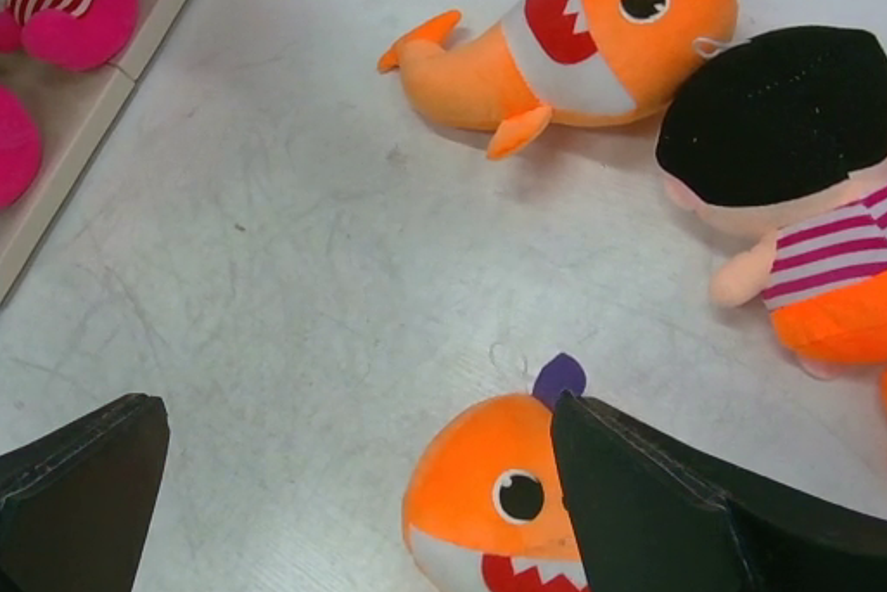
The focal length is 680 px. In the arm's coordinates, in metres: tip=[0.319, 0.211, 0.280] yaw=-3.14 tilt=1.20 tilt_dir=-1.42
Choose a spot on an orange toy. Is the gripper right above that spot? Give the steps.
Orange toy: pixel (599, 47)
Going straight down, the gripper lands at: (496, 466)
Gap right in the image: about 0.066 m
Gap up in the image: about 0.218 m
Image right, in the arm's axes = (cos(yaw), sin(yaw)) = (cos(-3.14), sin(-3.14)) = (-1.000, -0.002)
Image up, in the arm's axes = (-sin(yaw), cos(yaw)) = (0.002, -1.000)
Move = gap right * image right + gap up * image up = 0.066 * (-1.000, -0.002) + 0.218 * (0.002, -1.000) = (-0.066, -0.218) m
New position = tip + move = (0.319, 0.211) + (-0.066, -0.218) = (0.253, -0.007) m
Length of the move = sqrt((-0.066)^2 + (-0.218)^2) = 0.228 m
Lined up (within 0.02 m)? 0.228 >= 0.02, so no
